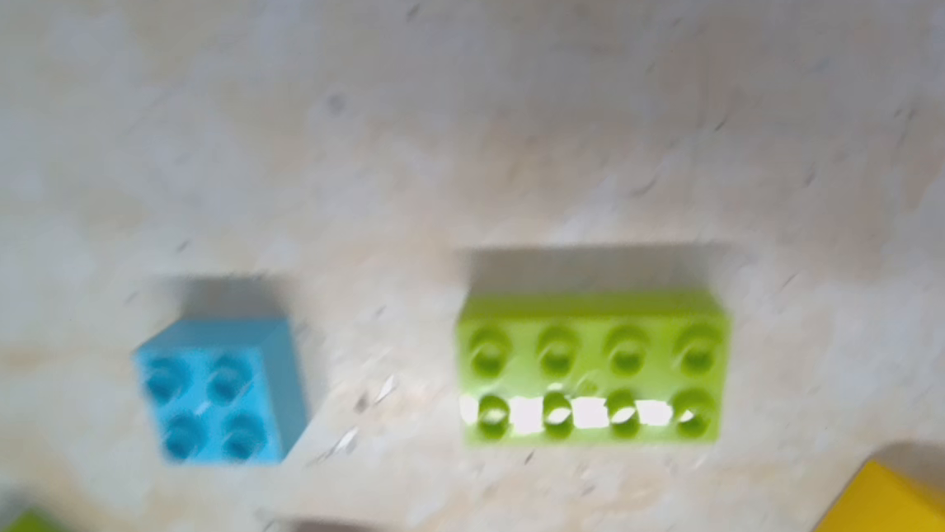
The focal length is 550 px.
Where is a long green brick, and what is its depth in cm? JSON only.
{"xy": [578, 367], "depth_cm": 13.0}
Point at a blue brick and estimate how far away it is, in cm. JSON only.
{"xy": [221, 378], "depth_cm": 13.8}
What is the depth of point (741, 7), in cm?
12.0
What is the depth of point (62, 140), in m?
0.139
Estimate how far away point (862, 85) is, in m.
0.124
